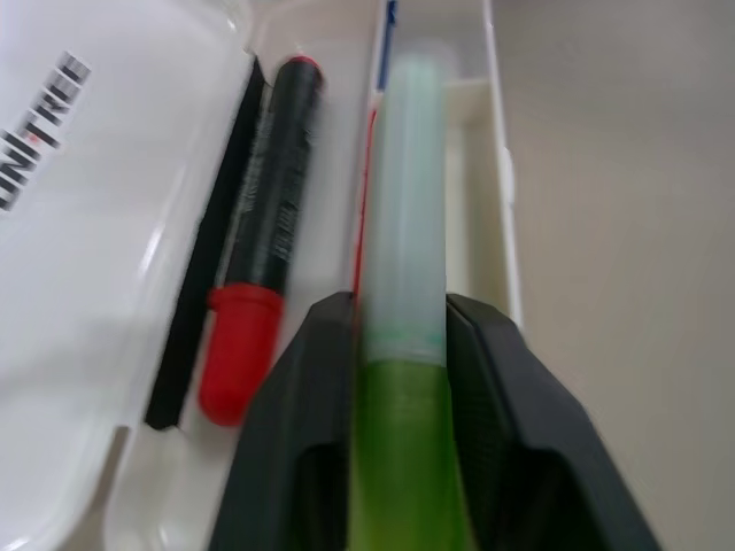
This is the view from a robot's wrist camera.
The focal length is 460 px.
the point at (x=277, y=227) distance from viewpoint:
0.125 meters
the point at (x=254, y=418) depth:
0.066 meters
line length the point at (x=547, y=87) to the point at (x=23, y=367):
0.163 meters
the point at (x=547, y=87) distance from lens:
0.144 meters
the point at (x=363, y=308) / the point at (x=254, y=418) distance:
0.036 meters
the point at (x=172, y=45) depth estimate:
0.151 meters
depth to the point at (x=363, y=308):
0.094 meters
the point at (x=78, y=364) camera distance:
0.105 meters
